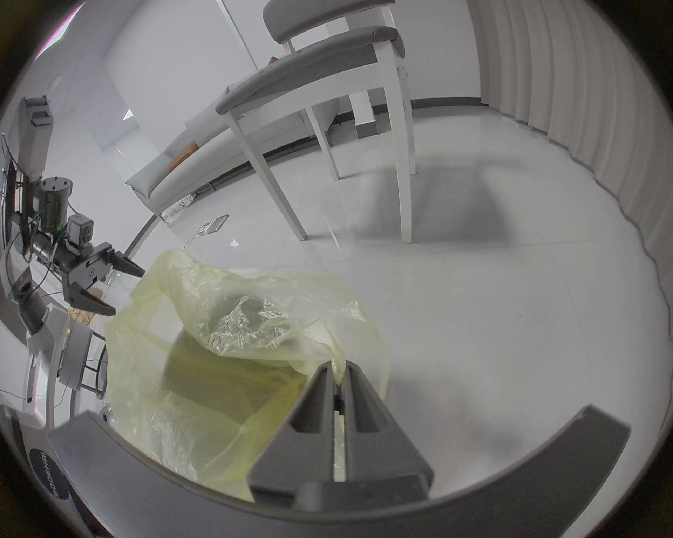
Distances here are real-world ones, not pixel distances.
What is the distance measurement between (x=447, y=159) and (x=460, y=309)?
68.1 cm

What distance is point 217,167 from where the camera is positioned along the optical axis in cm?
124.4

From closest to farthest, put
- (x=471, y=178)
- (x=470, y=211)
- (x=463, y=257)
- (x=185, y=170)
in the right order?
(x=463, y=257), (x=470, y=211), (x=471, y=178), (x=185, y=170)

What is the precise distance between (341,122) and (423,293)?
74.68 inches

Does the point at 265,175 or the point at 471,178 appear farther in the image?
the point at 471,178

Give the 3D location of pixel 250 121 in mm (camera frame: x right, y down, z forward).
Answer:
(-175, -302, 285)

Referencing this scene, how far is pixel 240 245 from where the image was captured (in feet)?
2.372

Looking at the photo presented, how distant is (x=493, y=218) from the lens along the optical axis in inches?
15.86

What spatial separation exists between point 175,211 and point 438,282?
9.966ft

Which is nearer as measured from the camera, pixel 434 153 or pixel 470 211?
pixel 470 211

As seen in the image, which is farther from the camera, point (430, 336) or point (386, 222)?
point (386, 222)

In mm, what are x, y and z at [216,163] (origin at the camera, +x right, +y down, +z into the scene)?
(-991, -875, 1207)

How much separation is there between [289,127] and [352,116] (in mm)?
849

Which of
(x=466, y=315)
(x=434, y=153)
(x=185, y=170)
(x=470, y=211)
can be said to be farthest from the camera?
(x=185, y=170)

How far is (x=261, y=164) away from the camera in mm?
396

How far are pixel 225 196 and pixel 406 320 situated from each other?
60.34 inches

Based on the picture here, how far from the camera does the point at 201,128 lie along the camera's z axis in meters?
1.312

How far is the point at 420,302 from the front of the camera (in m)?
0.356

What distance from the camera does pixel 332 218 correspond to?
615 millimetres

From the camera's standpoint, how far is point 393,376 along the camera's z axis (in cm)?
29.5

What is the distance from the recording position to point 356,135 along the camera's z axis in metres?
1.135

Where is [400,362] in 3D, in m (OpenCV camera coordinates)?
(0.120, 0.172, 0.304)

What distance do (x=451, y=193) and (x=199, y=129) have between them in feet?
7.652
